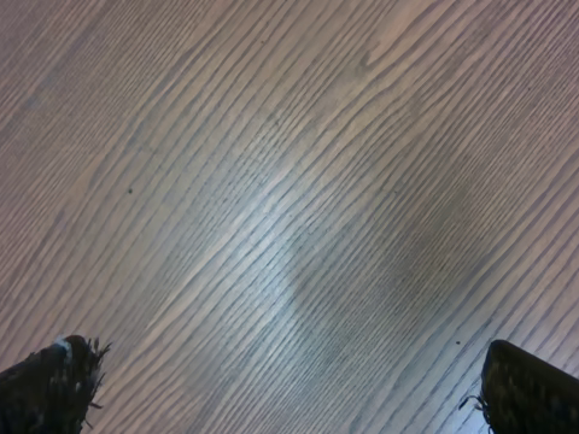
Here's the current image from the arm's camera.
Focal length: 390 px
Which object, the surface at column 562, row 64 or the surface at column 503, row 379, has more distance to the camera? the surface at column 562, row 64
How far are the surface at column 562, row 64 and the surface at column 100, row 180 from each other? 37.6 centimetres
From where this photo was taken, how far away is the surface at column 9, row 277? 33.0 centimetres
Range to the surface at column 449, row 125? 29.8 centimetres
